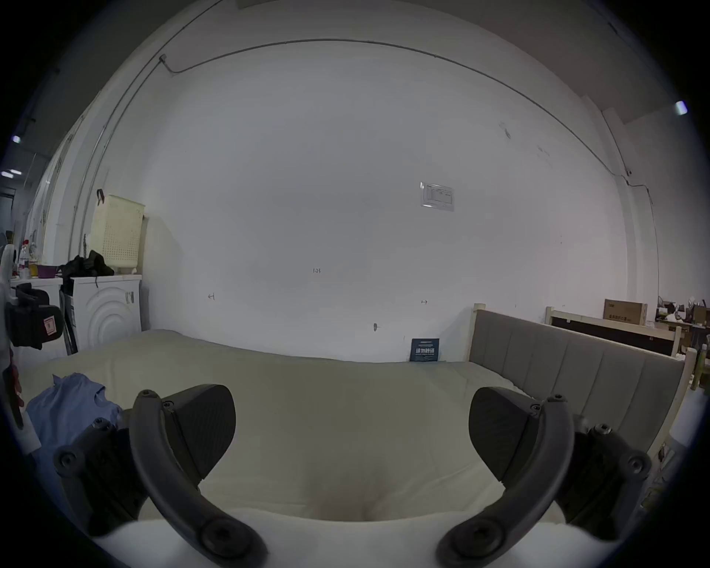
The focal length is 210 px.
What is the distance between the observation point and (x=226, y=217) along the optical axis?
1064 mm

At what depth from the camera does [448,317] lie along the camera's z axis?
3.846ft

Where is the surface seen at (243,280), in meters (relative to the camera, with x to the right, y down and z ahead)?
(-0.636, -0.023, 1.085)

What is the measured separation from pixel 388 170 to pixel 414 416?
1.230m

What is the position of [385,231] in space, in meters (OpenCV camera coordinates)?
(0.168, -0.294, 1.132)

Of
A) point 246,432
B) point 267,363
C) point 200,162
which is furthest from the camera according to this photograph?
point 200,162

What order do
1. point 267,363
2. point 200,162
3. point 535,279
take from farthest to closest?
point 535,279, point 200,162, point 267,363

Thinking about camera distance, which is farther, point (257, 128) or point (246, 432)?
point (257, 128)

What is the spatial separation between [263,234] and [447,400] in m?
1.194

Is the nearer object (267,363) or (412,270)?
(267,363)

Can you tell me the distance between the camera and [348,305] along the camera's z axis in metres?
1.130

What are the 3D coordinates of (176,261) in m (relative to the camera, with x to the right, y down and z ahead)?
(-1.175, -0.152, 1.047)

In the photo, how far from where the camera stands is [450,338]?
1.176 m

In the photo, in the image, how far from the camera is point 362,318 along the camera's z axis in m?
1.137

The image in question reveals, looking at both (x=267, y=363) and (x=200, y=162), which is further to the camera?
(x=200, y=162)

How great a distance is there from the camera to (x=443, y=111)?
3.715 ft

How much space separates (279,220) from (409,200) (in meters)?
0.750

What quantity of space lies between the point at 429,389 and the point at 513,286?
1010 mm

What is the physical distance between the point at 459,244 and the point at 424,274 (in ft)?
1.007

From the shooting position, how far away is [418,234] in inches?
45.11

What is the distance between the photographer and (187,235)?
1046mm

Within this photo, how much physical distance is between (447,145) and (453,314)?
1130 millimetres

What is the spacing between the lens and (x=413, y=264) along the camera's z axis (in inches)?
45.23
